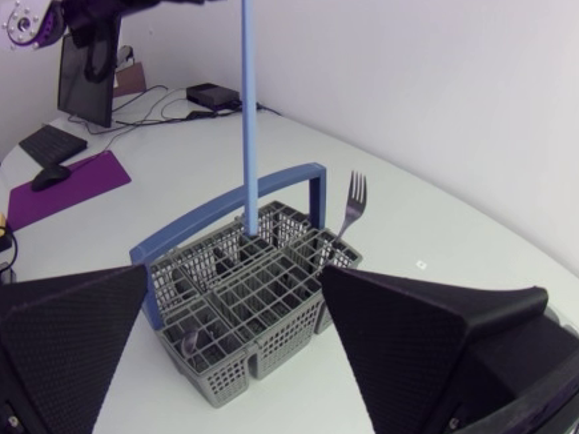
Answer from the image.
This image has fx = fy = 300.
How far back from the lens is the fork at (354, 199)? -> Looks like 34.1 centimeters.
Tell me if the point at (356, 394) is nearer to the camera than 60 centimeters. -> Yes.
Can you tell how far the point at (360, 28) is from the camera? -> 64.0 centimeters.
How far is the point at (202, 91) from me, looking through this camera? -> The point at (202, 91) sits about 108.9 centimeters away.
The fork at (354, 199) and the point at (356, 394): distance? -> I'd say 23.5 centimeters.
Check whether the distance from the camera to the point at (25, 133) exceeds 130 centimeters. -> Yes.
